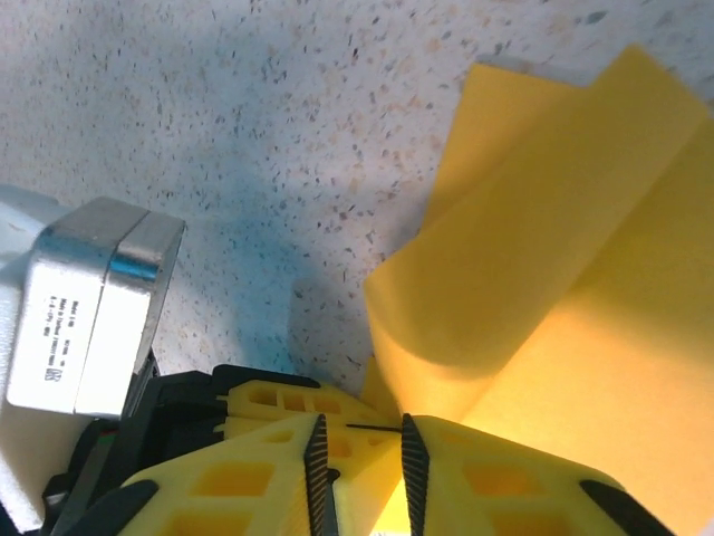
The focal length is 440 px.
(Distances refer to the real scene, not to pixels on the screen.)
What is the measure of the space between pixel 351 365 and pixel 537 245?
0.273 ft

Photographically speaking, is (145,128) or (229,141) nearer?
(229,141)

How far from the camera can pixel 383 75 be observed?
0.127 metres

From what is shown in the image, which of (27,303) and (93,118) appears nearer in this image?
(27,303)

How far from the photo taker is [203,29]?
0.168 m

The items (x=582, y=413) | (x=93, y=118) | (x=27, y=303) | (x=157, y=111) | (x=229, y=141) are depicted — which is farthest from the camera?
(x=93, y=118)

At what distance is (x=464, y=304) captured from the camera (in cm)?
12.9

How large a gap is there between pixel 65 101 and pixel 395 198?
0.761 ft

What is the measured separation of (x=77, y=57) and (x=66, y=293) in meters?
0.204

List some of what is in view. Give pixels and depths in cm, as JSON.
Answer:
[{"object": "label", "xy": [58, 333], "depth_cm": 9.4}]

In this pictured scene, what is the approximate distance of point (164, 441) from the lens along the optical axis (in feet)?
0.430

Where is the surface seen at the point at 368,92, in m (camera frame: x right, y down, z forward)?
(0.003, -0.054, 0.131)

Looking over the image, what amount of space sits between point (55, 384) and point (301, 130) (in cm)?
10.4

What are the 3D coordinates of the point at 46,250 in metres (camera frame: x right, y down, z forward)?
(-0.064, -0.004, 0.088)

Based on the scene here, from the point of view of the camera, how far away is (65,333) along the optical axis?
95 millimetres

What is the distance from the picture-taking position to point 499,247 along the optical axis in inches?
4.67

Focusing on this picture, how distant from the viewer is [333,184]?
0.487ft

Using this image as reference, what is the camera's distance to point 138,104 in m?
0.207
